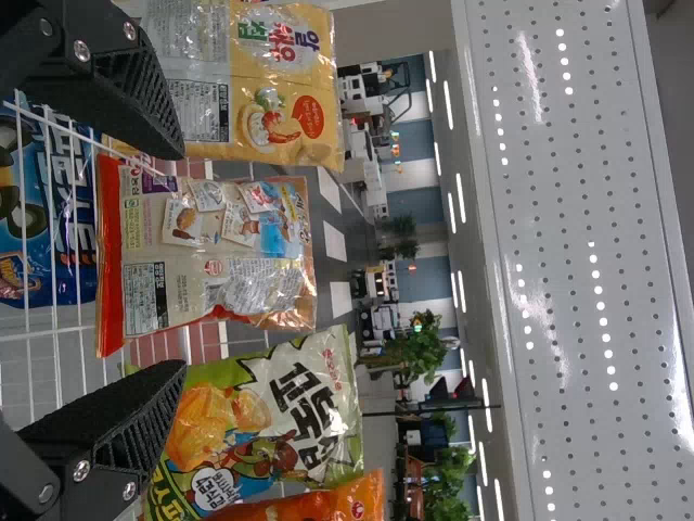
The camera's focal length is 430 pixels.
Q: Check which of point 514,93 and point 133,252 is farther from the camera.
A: Point 514,93.
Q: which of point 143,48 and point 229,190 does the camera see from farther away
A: Point 229,190.
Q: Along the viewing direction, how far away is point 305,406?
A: Around 41.7 cm.
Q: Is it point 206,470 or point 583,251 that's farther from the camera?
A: Point 583,251.
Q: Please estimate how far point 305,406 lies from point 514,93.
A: Around 38.9 cm.
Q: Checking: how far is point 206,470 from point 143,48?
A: Around 36.0 cm.
